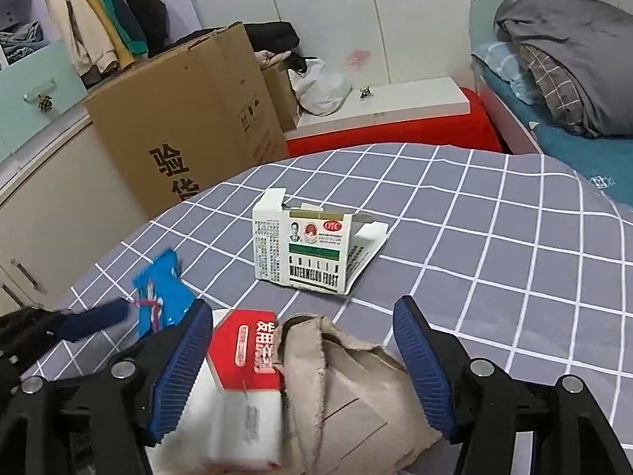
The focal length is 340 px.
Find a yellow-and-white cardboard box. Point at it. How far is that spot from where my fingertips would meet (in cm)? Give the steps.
Where the fingertips would meet: at (305, 308), depth ≈ 12.9 cm
Yellow-and-white cardboard box: at (314, 248), depth ≈ 19.0 cm
Forward = object depth - fingertip depth = 19.0 - 12.9 = 6.1 cm
Right of the fingertips ≈ 0.6 cm
Down from the fingertips ≈ -1.8 cm
Distance = √(forward² + right² + down²) = √(6.1² + 0.6² + (-1.8)²) = 6.4 cm
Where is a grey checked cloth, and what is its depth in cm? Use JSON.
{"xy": [550, 280], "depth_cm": 15.3}
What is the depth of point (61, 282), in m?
0.720
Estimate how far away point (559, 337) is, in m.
0.127
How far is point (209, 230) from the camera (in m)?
0.288
